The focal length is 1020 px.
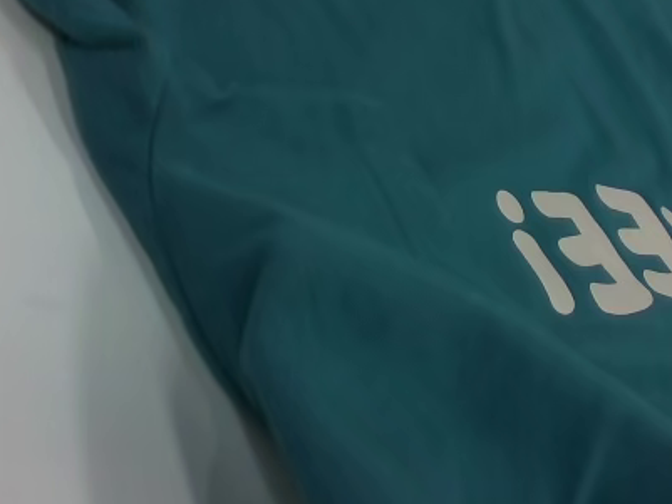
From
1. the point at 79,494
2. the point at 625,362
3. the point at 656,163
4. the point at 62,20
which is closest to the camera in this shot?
the point at 79,494

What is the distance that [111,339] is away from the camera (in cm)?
23.2

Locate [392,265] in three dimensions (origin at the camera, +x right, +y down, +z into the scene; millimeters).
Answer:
(14, 3, 250)

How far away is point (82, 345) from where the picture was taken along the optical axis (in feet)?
0.744

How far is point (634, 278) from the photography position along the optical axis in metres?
0.371

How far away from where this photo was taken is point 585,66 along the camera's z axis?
46.0 cm

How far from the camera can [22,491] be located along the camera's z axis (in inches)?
7.84

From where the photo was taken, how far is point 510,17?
449 millimetres

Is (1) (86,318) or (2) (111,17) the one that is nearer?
(1) (86,318)

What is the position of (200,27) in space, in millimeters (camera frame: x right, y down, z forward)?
(-42, -70, 316)

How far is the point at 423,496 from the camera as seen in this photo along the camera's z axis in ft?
0.739

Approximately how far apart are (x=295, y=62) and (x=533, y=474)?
157 mm

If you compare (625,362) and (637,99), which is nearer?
(625,362)

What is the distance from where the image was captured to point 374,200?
31.0 cm

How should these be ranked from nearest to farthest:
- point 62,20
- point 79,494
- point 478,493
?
point 79,494
point 478,493
point 62,20

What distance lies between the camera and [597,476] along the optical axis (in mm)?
250

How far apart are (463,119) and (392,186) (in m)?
0.067

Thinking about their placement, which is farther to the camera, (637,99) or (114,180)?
(637,99)

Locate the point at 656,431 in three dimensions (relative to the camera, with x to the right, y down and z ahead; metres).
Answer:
(0.078, 0.044, 0.249)

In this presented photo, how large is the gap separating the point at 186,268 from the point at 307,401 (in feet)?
0.156

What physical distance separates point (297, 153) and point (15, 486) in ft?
0.447

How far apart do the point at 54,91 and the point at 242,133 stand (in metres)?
0.052

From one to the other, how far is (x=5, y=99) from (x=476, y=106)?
187mm
